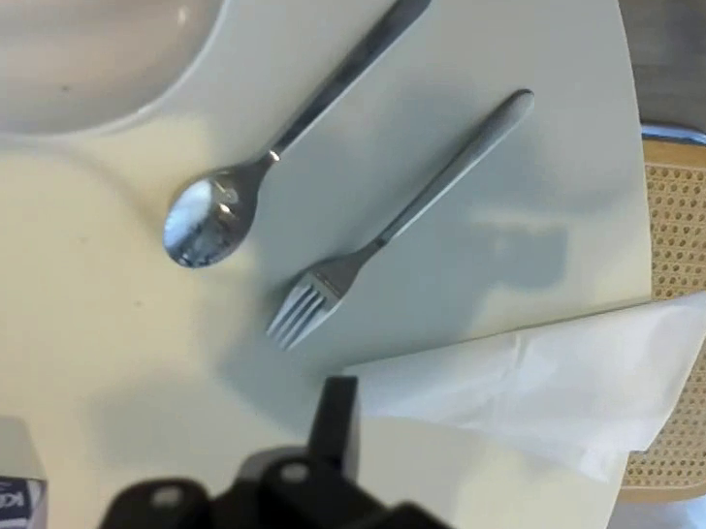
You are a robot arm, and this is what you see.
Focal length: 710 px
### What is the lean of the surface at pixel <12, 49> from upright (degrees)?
74°

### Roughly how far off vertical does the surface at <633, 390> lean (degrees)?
85°

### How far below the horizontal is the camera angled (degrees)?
71°

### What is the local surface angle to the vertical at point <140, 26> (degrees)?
69°

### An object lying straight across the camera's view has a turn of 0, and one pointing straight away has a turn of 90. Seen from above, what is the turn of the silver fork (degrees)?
45°

